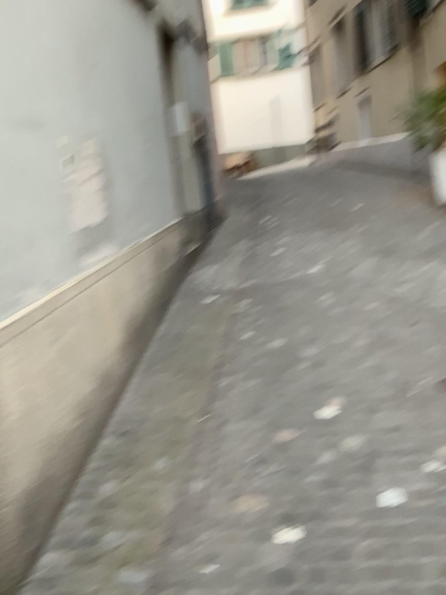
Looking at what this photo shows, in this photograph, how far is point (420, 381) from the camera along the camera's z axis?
3368 mm

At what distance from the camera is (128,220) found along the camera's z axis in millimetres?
4020

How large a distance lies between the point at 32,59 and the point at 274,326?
2448 millimetres

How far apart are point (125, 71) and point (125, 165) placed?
67cm

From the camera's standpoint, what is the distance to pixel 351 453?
2.77 m

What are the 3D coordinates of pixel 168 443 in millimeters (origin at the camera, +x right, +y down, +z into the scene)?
(-241, 653, 3000)

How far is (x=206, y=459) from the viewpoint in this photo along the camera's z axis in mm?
2843

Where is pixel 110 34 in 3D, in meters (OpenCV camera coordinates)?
(-0.67, -1.56, 3.85)

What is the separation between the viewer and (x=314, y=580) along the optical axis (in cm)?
208

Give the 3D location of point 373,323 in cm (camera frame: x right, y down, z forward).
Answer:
(96, 16, 429)

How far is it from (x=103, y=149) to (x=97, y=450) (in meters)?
1.60

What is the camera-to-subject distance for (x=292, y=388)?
3459mm

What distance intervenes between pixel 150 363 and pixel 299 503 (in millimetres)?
1663

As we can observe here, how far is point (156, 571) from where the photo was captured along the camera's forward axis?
219 cm

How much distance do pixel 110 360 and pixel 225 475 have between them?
3.07 feet

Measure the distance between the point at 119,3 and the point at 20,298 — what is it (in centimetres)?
266

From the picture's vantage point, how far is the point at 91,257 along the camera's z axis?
3.21 m

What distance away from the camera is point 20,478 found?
219 cm
